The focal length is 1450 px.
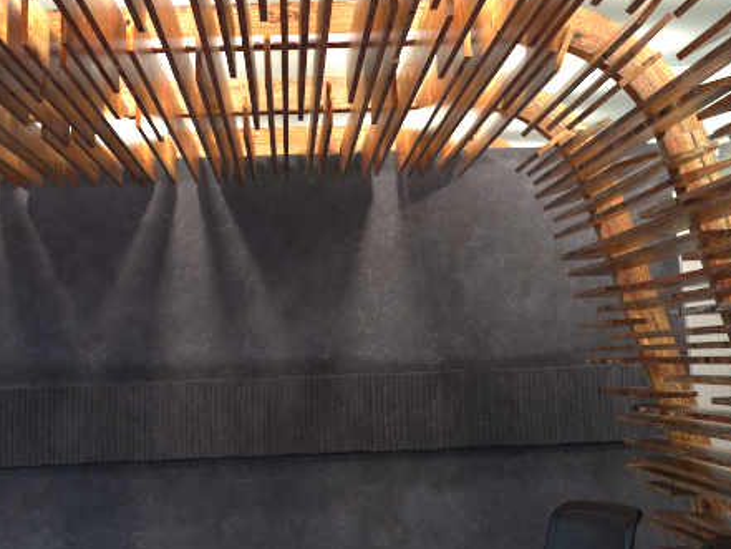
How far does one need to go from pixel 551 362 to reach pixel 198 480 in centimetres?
224

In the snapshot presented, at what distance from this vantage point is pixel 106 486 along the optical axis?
9.04m

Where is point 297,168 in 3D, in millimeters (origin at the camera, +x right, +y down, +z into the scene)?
(-426, -660, 9201)

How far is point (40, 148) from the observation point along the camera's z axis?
767cm

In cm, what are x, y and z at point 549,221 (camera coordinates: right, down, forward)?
(115, -34, 926)

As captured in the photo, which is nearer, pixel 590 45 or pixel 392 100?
pixel 590 45

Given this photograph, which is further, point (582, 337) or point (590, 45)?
point (582, 337)

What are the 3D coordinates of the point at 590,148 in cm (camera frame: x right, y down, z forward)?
(101, -56, 657)

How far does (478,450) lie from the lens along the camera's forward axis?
9.16m

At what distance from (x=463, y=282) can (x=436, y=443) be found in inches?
37.9

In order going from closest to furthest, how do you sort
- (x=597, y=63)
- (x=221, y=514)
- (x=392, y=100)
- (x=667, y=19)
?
(x=667, y=19) → (x=597, y=63) → (x=392, y=100) → (x=221, y=514)

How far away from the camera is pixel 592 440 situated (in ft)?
30.1

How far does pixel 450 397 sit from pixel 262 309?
1250 millimetres

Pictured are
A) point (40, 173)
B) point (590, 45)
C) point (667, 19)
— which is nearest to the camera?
point (667, 19)

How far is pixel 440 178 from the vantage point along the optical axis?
30.3 feet

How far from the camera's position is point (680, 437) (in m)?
7.56

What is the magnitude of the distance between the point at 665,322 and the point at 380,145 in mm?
1697

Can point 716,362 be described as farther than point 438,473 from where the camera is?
No

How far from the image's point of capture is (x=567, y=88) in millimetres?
5977

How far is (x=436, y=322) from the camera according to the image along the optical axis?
9.19 m

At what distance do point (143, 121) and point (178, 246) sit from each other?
7.64 feet

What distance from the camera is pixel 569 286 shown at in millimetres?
9242

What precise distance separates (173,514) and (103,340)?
1.09m
